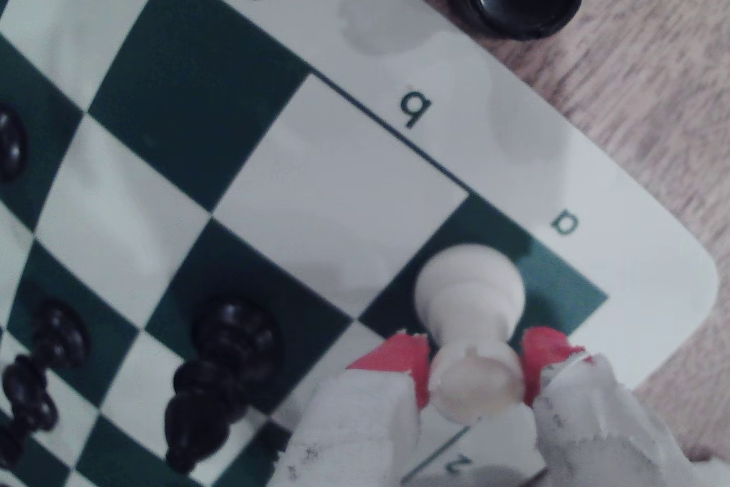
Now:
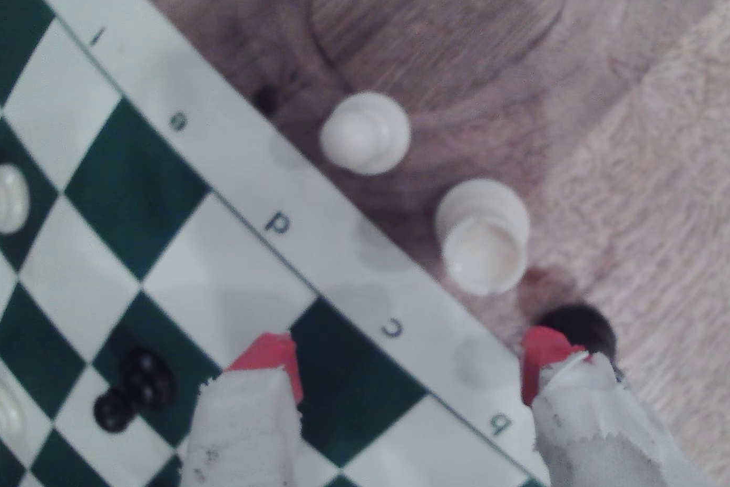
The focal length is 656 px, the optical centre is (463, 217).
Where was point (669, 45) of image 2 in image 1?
out of view
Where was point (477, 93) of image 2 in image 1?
out of view
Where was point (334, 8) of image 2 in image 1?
out of view
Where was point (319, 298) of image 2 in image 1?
out of view
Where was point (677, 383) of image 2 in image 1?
[666, 38]
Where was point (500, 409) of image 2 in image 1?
[416, 79]
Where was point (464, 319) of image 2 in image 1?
out of view
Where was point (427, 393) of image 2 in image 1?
[311, 67]
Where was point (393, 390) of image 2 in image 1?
[268, 70]
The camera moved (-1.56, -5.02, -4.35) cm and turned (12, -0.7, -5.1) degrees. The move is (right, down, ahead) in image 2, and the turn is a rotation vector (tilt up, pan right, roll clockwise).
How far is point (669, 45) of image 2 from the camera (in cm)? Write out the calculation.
Match in image 1: out of view, so can't triangulate
Estimated depth: about 14.6 cm
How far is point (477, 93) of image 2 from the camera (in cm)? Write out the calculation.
Match in image 1: out of view, so can't triangulate
Estimated depth: about 14.9 cm
